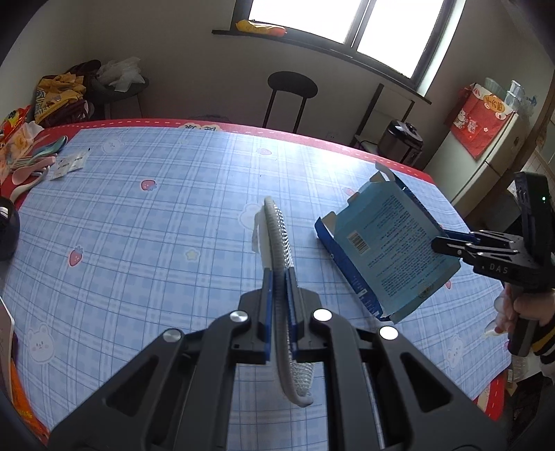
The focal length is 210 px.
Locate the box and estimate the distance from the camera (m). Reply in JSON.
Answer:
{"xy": [388, 253], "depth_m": 0.234}

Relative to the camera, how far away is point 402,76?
1.144 metres

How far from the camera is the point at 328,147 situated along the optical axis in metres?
0.485

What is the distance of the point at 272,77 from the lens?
0.875 m

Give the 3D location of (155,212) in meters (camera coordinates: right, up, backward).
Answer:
(-0.172, 0.015, -0.266)

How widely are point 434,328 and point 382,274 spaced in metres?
0.167

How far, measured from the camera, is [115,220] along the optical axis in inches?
9.39

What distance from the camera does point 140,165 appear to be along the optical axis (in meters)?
0.312

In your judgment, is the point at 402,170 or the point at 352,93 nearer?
the point at 402,170

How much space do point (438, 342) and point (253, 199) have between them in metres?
0.388

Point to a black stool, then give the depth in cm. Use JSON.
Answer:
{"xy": [292, 83], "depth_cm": 88.3}

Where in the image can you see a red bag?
(480, 117)

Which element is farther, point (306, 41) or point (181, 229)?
point (306, 41)

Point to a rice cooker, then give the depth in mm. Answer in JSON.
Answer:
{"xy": [402, 138], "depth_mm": 1058}

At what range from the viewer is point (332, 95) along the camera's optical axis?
112.9cm

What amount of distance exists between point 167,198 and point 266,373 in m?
0.266

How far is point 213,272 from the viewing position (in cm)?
23.7

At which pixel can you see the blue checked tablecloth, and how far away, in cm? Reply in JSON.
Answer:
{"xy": [138, 226], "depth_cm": 24.6}

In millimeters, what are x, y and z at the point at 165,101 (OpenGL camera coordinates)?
(-631, 685, -944)

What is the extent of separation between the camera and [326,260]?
0.286 meters

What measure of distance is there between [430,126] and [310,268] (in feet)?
6.225

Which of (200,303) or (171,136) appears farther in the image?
(171,136)
